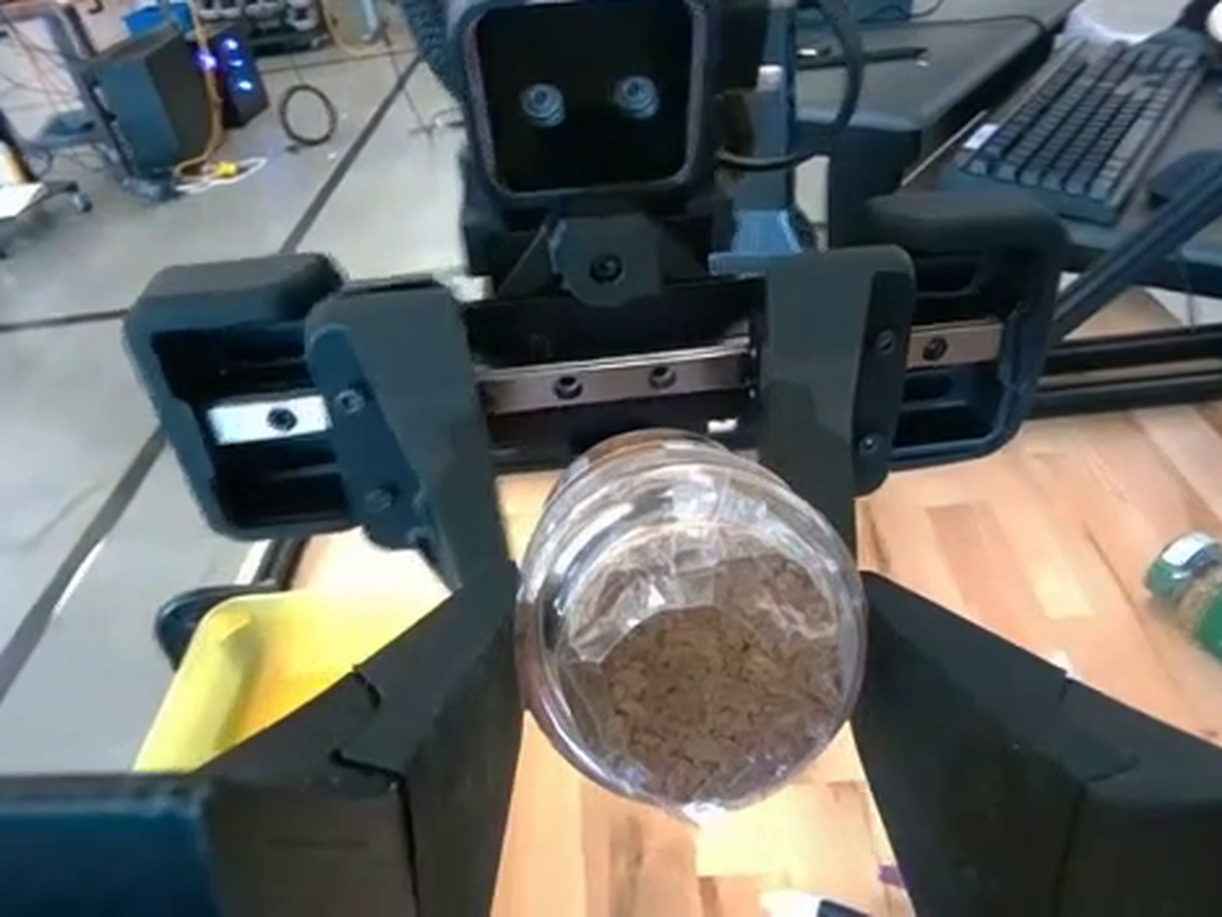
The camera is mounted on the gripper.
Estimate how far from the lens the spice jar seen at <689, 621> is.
About 8.3 cm
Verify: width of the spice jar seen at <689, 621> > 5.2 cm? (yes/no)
No
